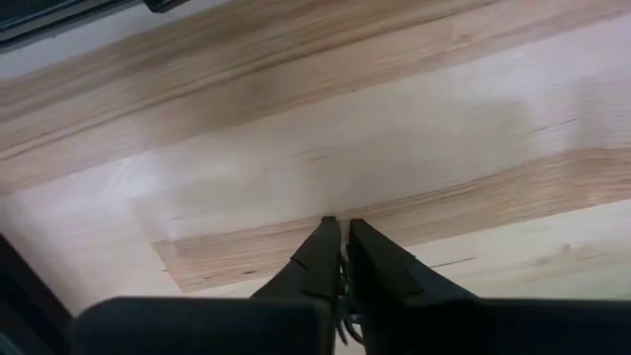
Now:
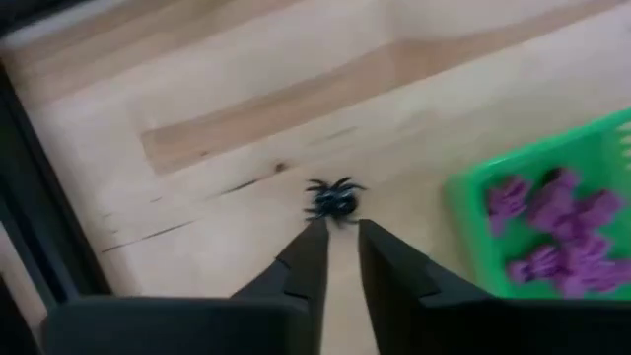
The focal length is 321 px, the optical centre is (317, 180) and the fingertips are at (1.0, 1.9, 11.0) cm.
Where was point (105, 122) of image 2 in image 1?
[98, 225]
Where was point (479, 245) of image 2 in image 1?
out of view
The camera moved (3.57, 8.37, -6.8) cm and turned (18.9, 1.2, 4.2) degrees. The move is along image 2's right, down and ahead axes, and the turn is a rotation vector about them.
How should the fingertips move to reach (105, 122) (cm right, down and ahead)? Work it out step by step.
Match in image 1: (98, 225)
Lens distortion: small
With the camera's turn undone = (98, 225) rotated by (-18.9, -1.2, -4.2) degrees = (69, 364)
Shift in y = 364 - 122 = 242 px
Pixels from centre = 364 - 180 = 184 px
Depth = (focal length * move down - pixels from centre * move ahead) / shift = (321 * 8.37 - 184 * (-6.8)) / 242 = (2686.77 - (-1251.2)) / 242 = 3937.97 / 242 = 16.3 cm
Right of the camera = (x - centre x) * depth / focal length = (105 - 317) * 16.3 / 321 = -10.8 cm
Down from the camera = (y - centre y) * depth / focal length = (122 - 180) * 16.3 / 321 = -2.9 cm
From the fingertips = (right, down, depth) - fingertips = (-10.8, -2.9, 16.3) - (1.0, 1.9, 11.0) = (-11.8, -4.8, 5.3) cm
Would closing now pinch that exact spot? no
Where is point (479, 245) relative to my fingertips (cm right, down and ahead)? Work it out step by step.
Match in image 1: out of view, so can't triangulate
Depth: about 17.0 cm
Right of the camera = (x - centre x) * depth / focal length = (479 - 317) * 17.0 / 321 = 8.6 cm
Down from the camera = (y - centre y) * depth / focal length = (245 - 180) * 17.0 / 321 = 3.4 cm
From the fingertips = (right, down, depth) - fingertips = (8.6, 3.4, 17.0) - (1.0, 1.9, 11.0) = (7.6, 1.5, 6.0) cm
Would closing now pinch that exact spot? no
